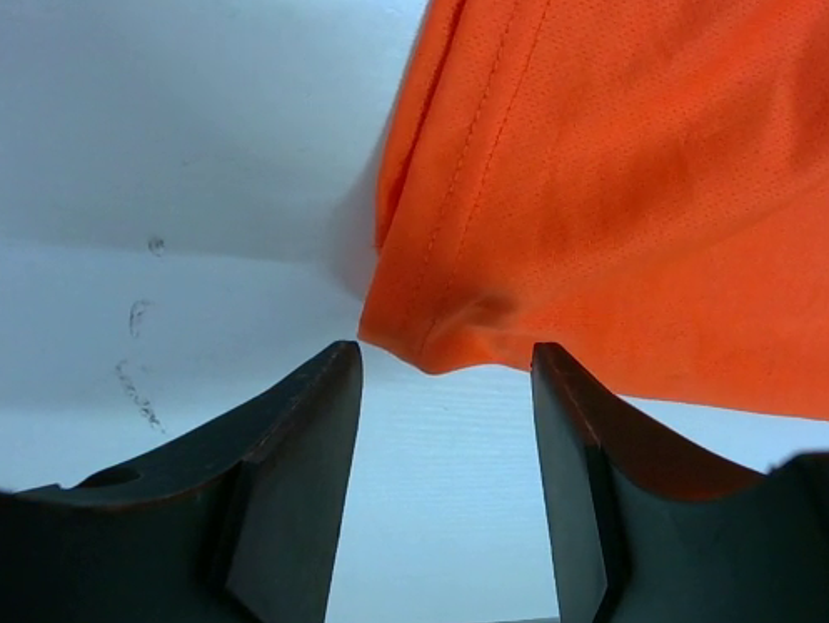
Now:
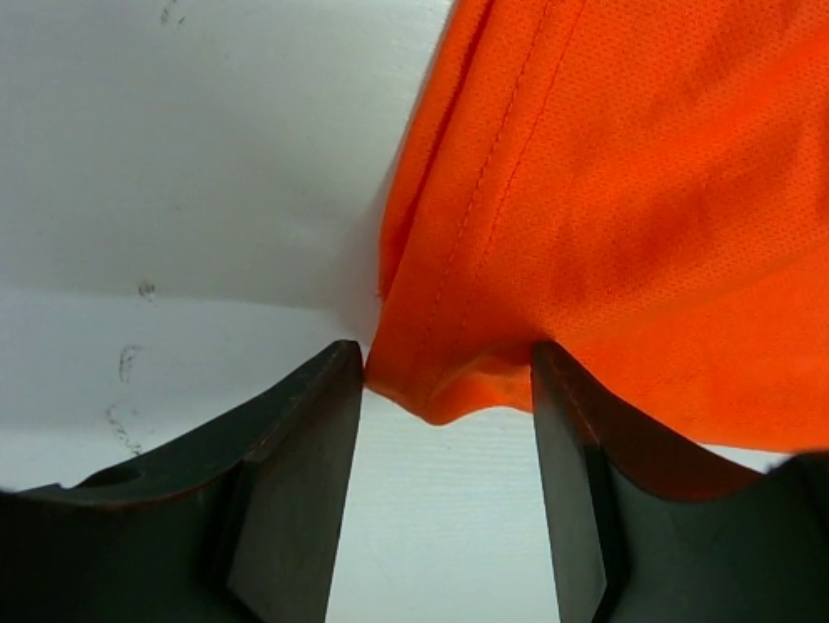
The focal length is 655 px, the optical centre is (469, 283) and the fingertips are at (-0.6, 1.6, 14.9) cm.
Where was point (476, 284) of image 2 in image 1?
[466, 237]
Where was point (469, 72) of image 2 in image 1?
[457, 31]
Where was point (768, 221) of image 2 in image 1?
[744, 174]
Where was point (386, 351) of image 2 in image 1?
[380, 303]
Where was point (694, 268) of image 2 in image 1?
[674, 219]
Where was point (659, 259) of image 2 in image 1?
[641, 211]
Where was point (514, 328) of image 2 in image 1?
[503, 279]
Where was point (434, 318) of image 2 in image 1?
[426, 269]
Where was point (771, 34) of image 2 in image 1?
out of view
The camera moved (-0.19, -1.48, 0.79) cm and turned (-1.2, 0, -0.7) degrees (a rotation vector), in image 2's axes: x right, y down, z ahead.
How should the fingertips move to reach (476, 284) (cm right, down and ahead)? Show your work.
In image 1: (466, 237)
Lens distortion: small
Corrected for the turn = (466, 237) rotated by (1.2, 0, 0.7) degrees = (467, 223)
Disparity in y = 223 - 284 = -61 px
Pixels from centre = 223 - 283 = -60 px
Depth = (focal length * move down - pixels from centre * move ahead) / disparity = (655 * (-1.48) - (-60) * 0.79) / (-61) = (-969.4 - (-47.4)) / (-61) = -922 / (-61) = 15.1 cm
Right of the camera = (x - centre x) * depth / focal length = (476 - 469) * 15.1 / 655 = 0.2 cm
Down from the camera = (y - centre y) * depth / focal length = (284 - 283) * 15.1 / 655 = 0.0 cm
From the fingertips = (right, down, depth) - fingertips = (0.2, 0.0, 15.1) - (-0.6, 1.6, 14.9) = (0.8, -1.6, 0.2) cm
Between the fingers? maybe
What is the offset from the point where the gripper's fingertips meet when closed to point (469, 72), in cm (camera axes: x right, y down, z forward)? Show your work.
In image 1: (457, 31)
Lens distortion: small
Corrected for the turn = (457, 31) rotated by (1.2, 0, 0.7) degrees = (460, 15)
Disparity in y = 15 - 72 = -57 px
Pixels from centre = 15 - 283 = -268 px
Depth = (focal length * move down - pixels from centre * move ahead) / disparity = (655 * (-1.48) - (-268) * 0.79) / (-57) = (-969.4 - (-211.72)) / (-57) = -757.68 / (-57) = 13.3 cm
Right of the camera = (x - centre x) * depth / focal length = (469 - 469) * 13.3 / 655 = 0.0 cm
Down from the camera = (y - centre y) * depth / focal length = (72 - 283) * 13.3 / 655 = -4.3 cm
From the fingertips = (right, down, depth) - fingertips = (0.0, -4.3, 13.3) - (-0.6, 1.6, 14.9) = (0.6, -5.9, -1.6) cm
Between the fingers? no
